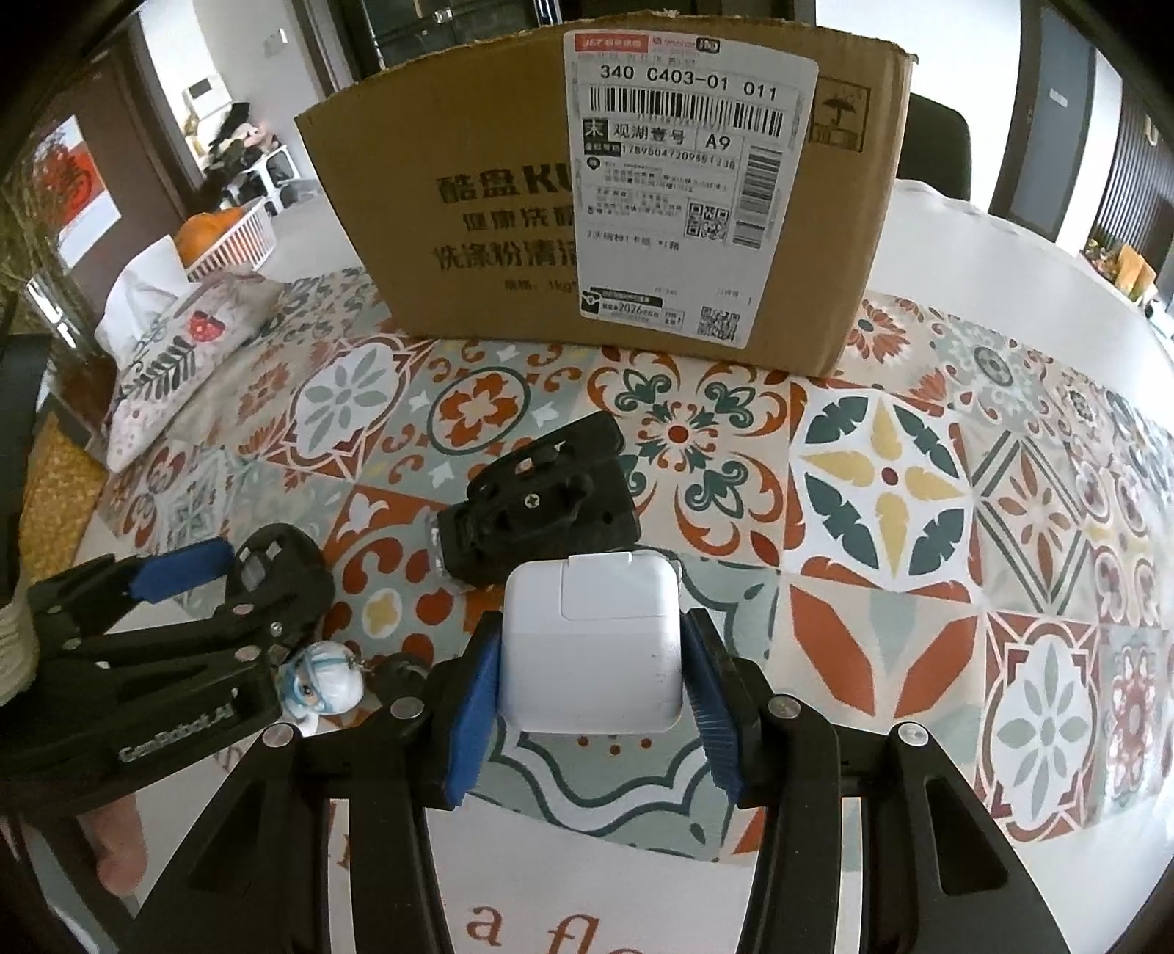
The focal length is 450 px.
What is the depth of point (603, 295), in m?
0.176
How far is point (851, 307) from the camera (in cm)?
14.2
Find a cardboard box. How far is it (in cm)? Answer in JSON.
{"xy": [401, 147], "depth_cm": 12.1}
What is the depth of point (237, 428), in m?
0.232
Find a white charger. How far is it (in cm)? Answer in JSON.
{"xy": [593, 624], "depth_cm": 10.0}
